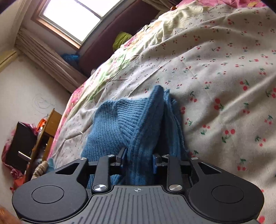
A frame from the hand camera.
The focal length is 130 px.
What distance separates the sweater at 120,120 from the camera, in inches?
6.5 inches
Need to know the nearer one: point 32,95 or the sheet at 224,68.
the sheet at 224,68
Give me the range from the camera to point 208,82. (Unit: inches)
6.1 inches
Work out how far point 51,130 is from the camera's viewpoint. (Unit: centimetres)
133.5 centimetres
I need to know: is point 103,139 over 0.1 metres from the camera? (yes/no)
yes
